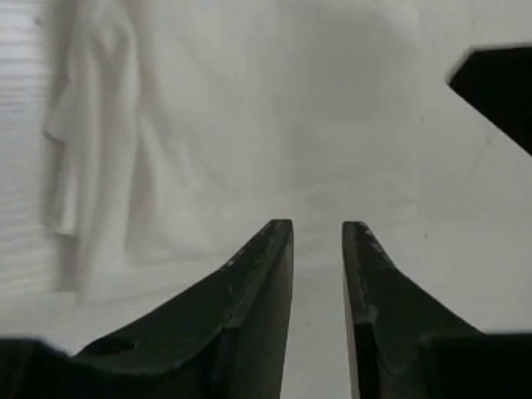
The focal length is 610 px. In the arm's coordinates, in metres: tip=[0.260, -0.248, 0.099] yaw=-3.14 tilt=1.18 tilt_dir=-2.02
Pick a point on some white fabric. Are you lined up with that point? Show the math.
White fabric: at (243, 90)
Going straight down, the gripper lands at: (156, 233)
Error right in the image ≈ 0.035 m
Error up in the image ≈ 0.055 m
Image right, in the arm's axes = (cos(yaw), sin(yaw)) = (cos(-3.14), sin(-3.14)) = (-1.000, -0.002)
Image up, in the arm's axes = (-sin(yaw), cos(yaw)) = (0.002, -1.000)
Move = error right * image right + error up * image up = 0.035 * (-1.000, -0.002) + 0.055 * (0.002, -1.000) = (-0.035, -0.055) m
Goal = tip + move = (0.260, -0.248) + (-0.035, -0.055) = (0.225, -0.303) m
Distance to move = sqrt((-0.035)^2 + (-0.055)^2) = 0.065 m
Lined up (within 0.02 m)? 0.065 >= 0.02, so no
